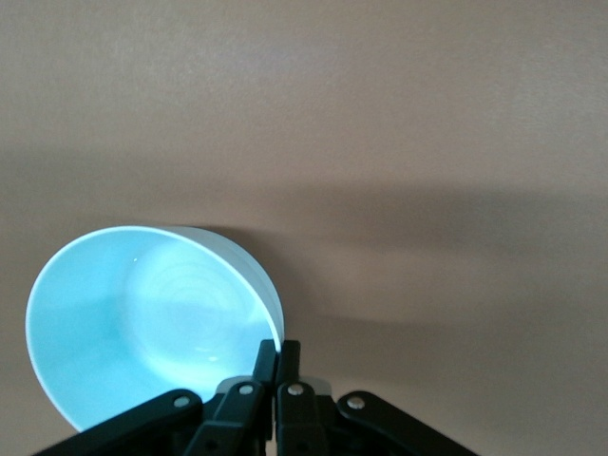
Estimate depth: point (x=297, y=263).

7.4 inches

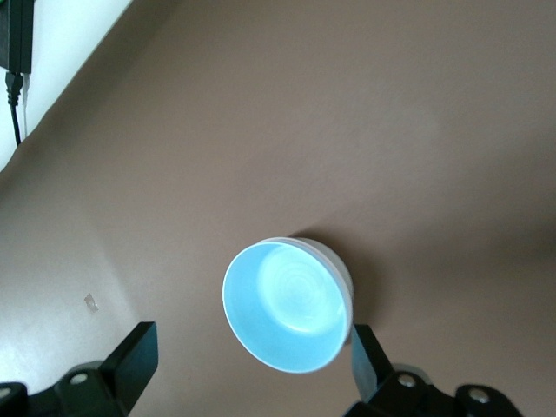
Estimate depth: point (x=466, y=326).

11.1 inches

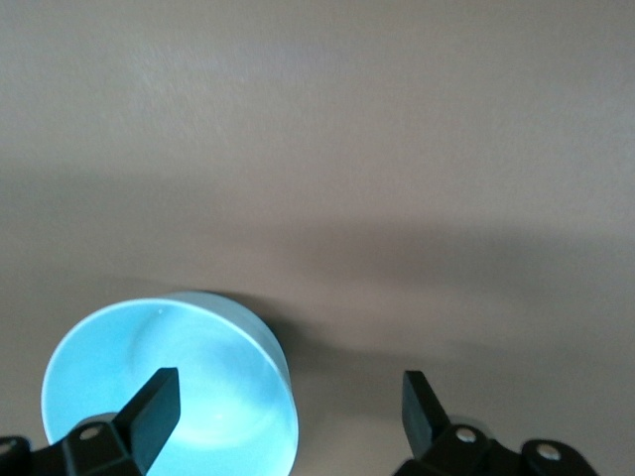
Estimate depth: point (x=144, y=344).

8.2 inches

